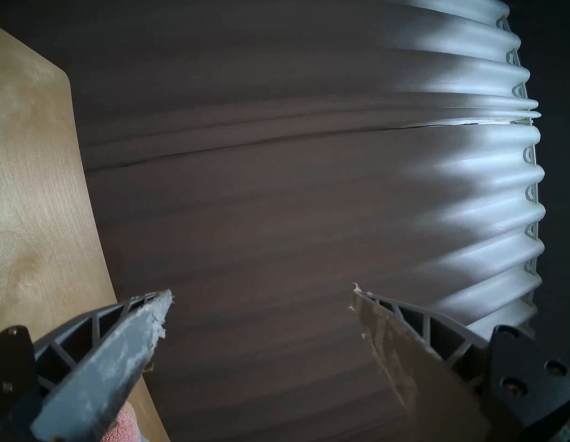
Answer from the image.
ok so the spot at (129, 56) and the spot at (341, 210), which one is further away from the camera in this shot
The spot at (341, 210).

ok so the spot at (94, 245) and the spot at (186, 440), which one is further away from the camera in this shot
The spot at (186, 440).

ok so the spot at (457, 300) and the spot at (366, 225), which one is further away from the camera in this shot
The spot at (457, 300).

Work out how far the spot at (379, 294) is from the camera's viewpoint. (Unit: mm)
1166 mm.

